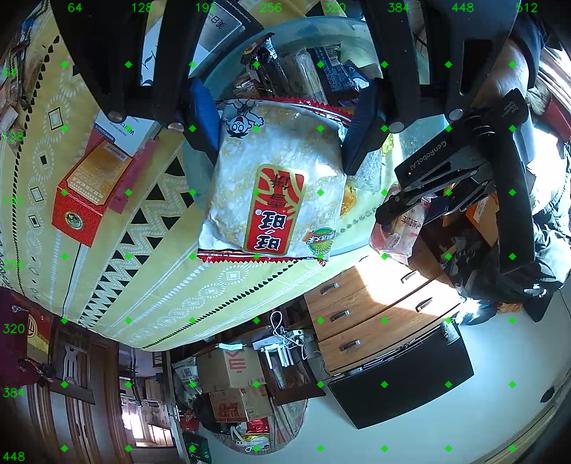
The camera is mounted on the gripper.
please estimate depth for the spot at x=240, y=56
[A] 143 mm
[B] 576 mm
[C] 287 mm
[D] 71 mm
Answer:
[A]
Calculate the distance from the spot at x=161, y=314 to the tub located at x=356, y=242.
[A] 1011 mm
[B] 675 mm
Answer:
[B]
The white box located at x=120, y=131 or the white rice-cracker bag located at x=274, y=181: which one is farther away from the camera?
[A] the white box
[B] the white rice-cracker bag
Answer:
[A]
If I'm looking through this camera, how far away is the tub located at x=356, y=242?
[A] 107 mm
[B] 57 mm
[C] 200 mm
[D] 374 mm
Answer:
[D]
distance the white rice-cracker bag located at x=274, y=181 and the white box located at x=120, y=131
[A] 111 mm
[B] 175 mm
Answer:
[B]
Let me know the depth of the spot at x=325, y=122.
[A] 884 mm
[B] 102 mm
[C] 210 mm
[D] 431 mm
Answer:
[B]
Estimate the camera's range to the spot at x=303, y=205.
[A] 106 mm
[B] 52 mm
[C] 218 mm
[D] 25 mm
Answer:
[A]
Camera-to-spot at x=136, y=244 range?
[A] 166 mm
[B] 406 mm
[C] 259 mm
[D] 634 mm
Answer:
[B]
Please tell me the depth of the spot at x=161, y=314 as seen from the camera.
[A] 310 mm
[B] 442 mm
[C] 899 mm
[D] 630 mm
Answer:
[D]
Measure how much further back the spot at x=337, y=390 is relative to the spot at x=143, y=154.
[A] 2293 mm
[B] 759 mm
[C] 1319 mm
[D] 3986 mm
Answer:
[B]
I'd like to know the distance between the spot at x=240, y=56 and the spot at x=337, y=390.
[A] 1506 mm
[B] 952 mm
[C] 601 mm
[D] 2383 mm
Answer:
[A]
